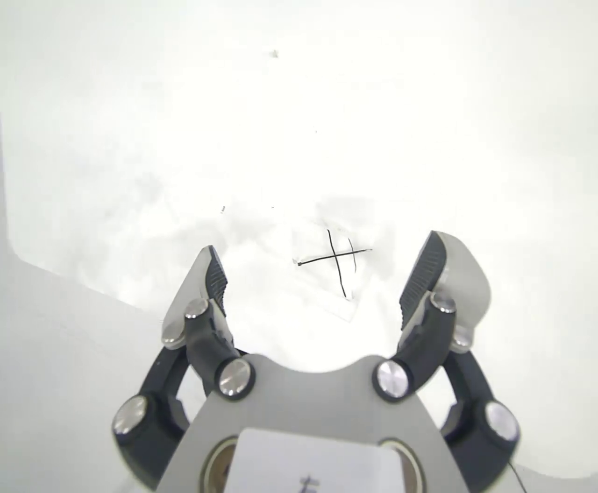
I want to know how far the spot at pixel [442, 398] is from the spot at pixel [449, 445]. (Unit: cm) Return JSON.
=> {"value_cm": 28.1}
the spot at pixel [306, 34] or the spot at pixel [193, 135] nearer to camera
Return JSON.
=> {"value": "spot at pixel [306, 34]"}
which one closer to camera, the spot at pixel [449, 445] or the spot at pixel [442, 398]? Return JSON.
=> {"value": "spot at pixel [449, 445]"}
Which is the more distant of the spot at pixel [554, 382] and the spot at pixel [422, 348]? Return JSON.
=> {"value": "spot at pixel [554, 382]"}
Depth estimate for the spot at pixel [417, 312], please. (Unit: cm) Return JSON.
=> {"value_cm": 7.7}
